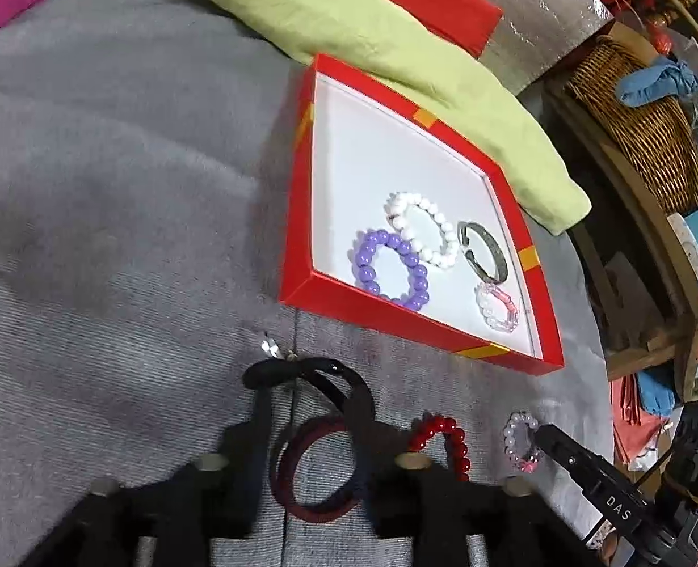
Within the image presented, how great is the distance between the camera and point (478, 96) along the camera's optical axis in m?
0.43

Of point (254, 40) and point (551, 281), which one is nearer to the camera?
point (254, 40)

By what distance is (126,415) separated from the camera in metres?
0.10

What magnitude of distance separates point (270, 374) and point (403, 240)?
13.6cm

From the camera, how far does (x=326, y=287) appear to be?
0.15m

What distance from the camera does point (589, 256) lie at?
82.3 centimetres

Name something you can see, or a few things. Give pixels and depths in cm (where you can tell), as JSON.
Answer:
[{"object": "black hair tie", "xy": [307, 368]}, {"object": "dark red bangle", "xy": [313, 472]}, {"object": "red tray", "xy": [297, 235], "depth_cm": 16.6}, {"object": "wicker basket", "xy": [642, 110]}]

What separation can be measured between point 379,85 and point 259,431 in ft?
1.13

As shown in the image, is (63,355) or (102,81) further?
(102,81)

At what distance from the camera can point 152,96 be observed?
0.583ft

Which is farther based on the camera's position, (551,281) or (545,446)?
(551,281)

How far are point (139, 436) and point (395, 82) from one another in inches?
16.25

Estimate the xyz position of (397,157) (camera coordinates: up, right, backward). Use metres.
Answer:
(0.113, 0.045, -0.297)

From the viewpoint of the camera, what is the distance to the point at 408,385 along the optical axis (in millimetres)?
188

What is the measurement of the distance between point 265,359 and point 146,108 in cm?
17.1

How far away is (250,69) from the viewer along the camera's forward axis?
255 millimetres

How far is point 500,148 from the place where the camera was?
41.8 centimetres

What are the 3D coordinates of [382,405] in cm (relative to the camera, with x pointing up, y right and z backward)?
(-6.2, 1.8, -17.1)
